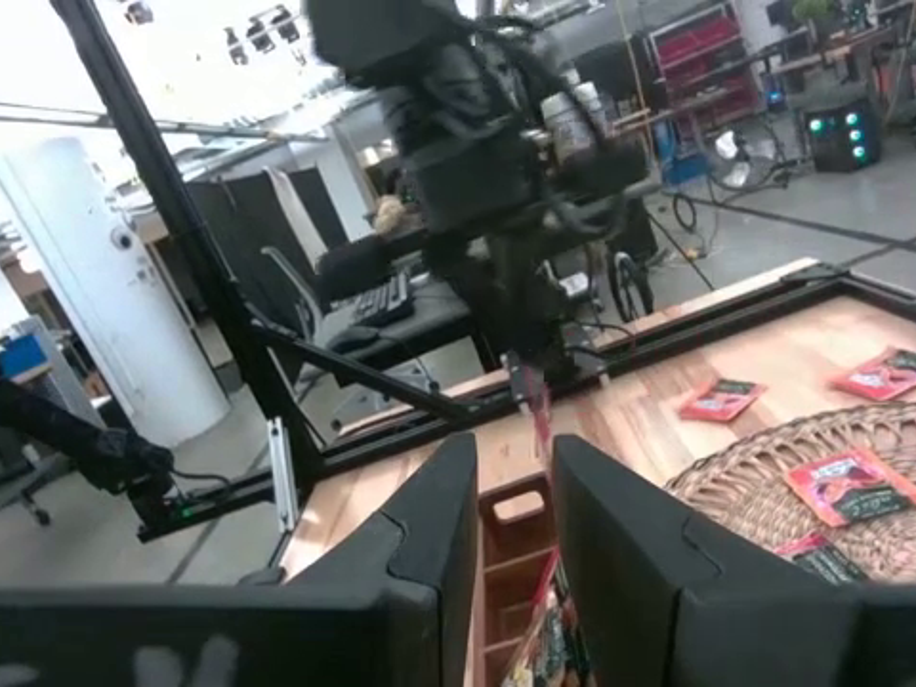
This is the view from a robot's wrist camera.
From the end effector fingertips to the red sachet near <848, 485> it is 44.5 centimeters.
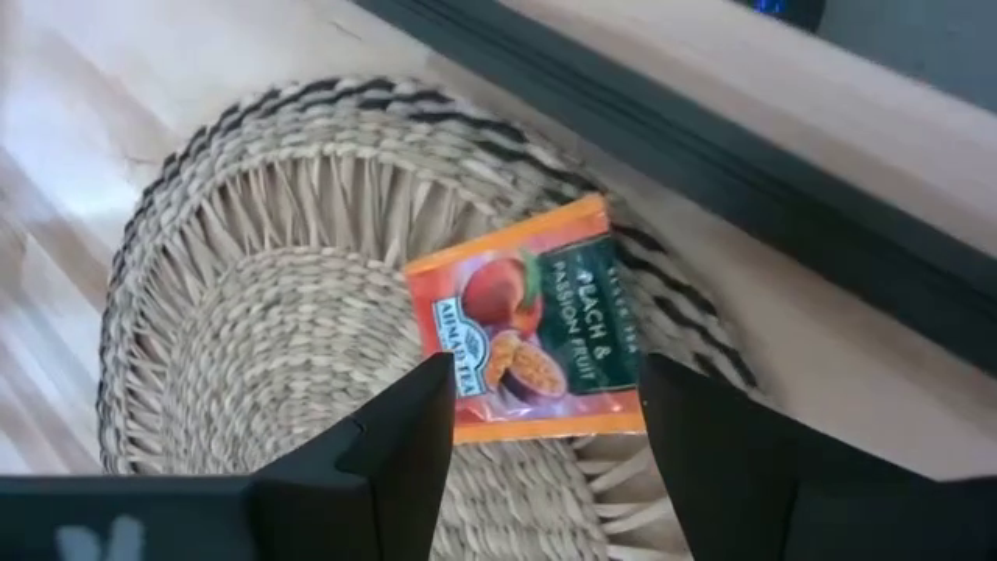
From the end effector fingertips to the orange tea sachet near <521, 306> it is 4.3 centimeters.
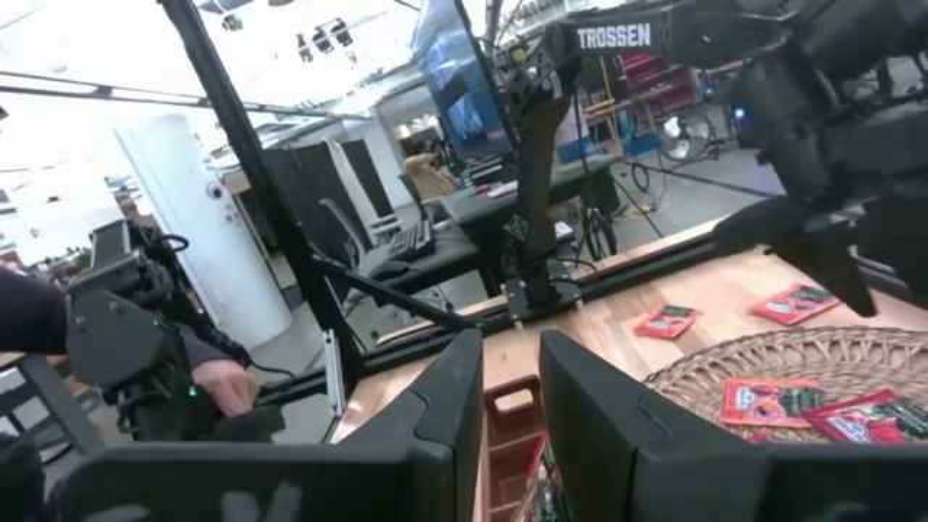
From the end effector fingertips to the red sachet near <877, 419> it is 42.9 centimeters.
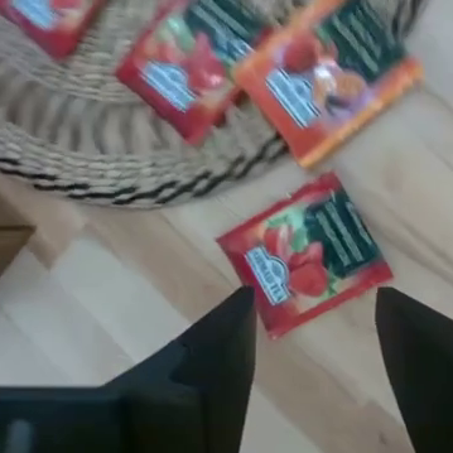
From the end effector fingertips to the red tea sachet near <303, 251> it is 11.5 centimeters.
